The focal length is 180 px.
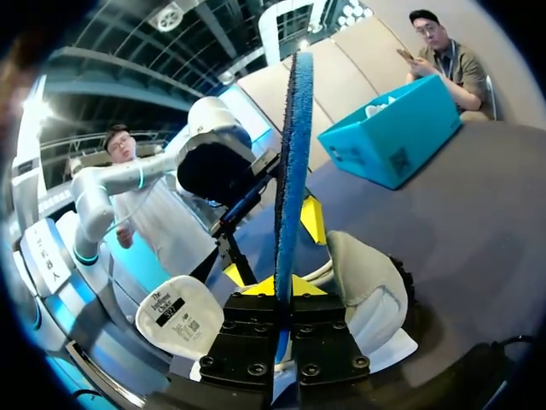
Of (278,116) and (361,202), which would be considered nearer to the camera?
(361,202)

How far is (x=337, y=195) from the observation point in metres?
0.46

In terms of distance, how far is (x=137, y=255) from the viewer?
1769mm

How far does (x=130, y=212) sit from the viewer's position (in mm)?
670

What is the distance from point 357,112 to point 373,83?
6.385 feet

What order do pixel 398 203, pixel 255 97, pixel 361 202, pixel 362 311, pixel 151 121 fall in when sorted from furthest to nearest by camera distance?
1. pixel 151 121
2. pixel 255 97
3. pixel 361 202
4. pixel 398 203
5. pixel 362 311

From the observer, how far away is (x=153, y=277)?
185.5 centimetres

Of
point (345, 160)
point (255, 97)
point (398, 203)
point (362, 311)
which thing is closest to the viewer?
point (362, 311)

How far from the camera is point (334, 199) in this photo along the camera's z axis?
454mm

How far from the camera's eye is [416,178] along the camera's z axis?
26.8 cm

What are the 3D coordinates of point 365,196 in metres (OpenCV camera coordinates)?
(0.172, -0.030, 0.358)

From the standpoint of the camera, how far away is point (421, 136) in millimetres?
256

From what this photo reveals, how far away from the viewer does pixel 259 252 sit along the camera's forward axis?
1.673 feet

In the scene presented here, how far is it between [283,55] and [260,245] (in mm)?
5949

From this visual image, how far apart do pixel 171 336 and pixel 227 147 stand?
0.651 ft

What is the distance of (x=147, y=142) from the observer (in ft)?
14.52

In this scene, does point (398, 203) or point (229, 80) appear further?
point (229, 80)

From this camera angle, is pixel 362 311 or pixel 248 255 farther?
pixel 248 255

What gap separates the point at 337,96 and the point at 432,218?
2.21 m

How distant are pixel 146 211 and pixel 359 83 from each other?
255.1 cm

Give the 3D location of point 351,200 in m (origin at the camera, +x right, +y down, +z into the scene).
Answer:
(0.151, -0.022, 0.387)

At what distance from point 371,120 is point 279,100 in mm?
1844

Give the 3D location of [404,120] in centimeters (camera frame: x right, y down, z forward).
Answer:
(22.0, -16.4, 24.7)
